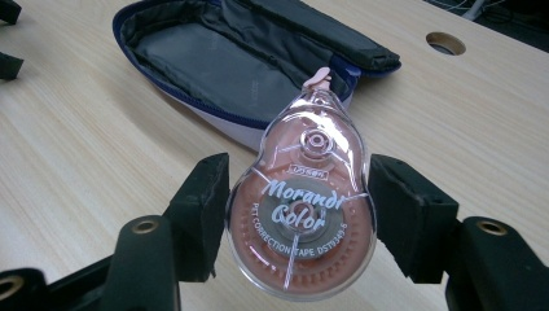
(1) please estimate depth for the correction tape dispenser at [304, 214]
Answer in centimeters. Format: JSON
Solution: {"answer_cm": 8.4}
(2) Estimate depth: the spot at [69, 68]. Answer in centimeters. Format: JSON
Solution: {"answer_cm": 27.5}
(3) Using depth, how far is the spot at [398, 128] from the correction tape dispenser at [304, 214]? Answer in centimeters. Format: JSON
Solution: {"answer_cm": 21.0}
